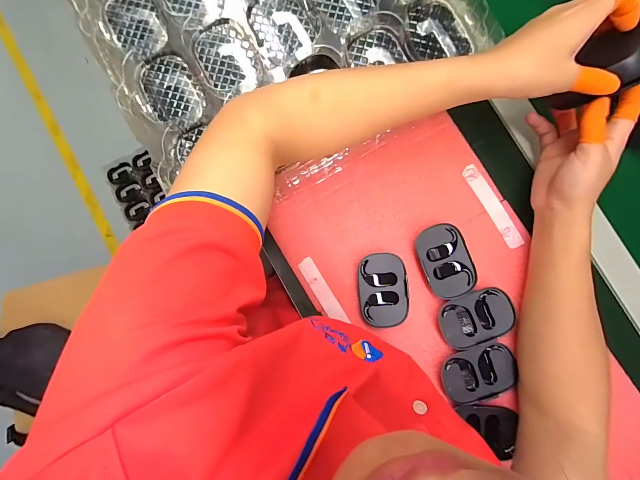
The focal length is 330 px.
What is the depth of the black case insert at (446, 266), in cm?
40.8
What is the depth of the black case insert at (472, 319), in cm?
39.8
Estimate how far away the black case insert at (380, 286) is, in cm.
41.1
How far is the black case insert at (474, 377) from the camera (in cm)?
38.9
